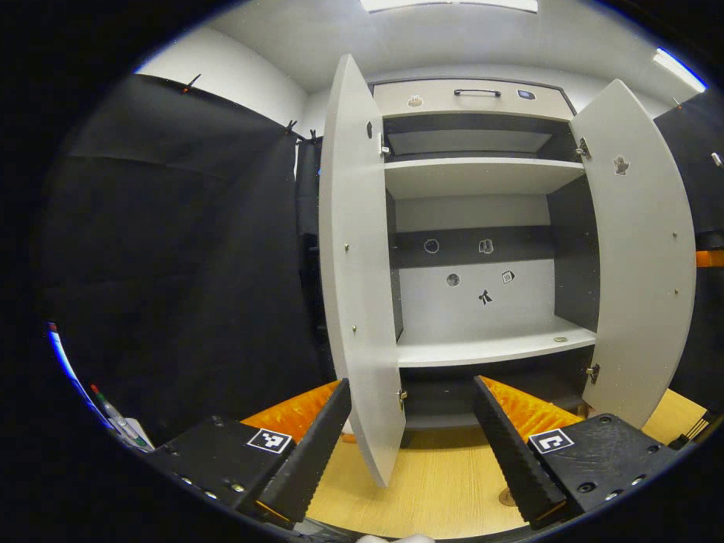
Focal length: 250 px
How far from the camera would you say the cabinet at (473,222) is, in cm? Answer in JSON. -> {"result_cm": 65.9}
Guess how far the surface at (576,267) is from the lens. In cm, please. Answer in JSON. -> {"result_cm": 46.2}
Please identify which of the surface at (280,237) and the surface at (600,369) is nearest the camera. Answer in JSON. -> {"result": "surface at (600,369)"}
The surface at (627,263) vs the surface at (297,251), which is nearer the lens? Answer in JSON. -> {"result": "surface at (627,263)"}
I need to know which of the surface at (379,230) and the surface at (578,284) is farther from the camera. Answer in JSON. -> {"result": "surface at (578,284)"}
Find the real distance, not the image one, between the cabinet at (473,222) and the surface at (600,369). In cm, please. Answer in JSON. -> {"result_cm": 56.5}
